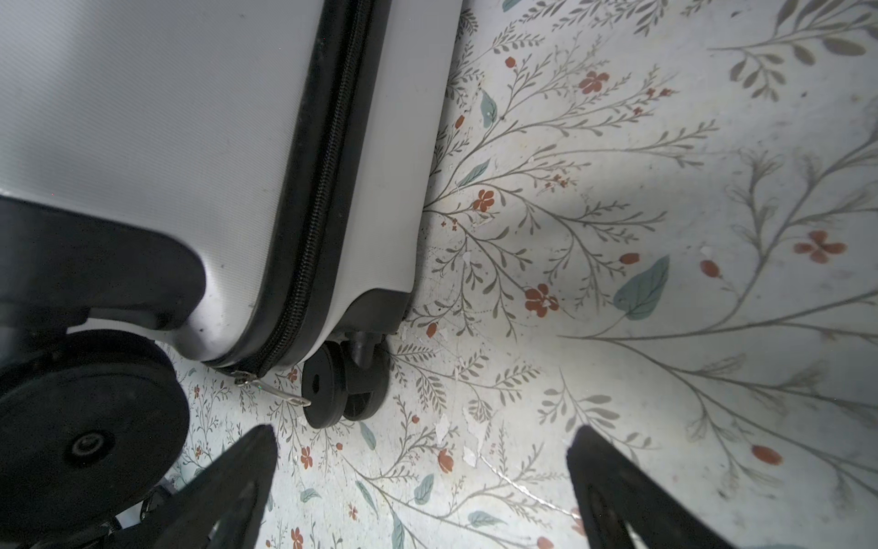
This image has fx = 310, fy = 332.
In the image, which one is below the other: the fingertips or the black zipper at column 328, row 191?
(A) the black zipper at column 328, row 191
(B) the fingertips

(B)

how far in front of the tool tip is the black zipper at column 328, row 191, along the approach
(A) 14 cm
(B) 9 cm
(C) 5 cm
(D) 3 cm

(B)

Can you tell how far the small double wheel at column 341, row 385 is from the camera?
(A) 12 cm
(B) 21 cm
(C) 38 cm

(B)

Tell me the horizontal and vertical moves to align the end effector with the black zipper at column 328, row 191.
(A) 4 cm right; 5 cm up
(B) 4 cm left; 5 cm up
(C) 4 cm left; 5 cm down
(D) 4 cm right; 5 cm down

(B)

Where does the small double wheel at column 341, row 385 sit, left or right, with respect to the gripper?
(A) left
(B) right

(A)

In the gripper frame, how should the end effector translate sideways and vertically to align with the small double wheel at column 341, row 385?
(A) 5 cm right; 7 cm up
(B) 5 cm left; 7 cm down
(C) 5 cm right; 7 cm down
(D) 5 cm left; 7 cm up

(B)

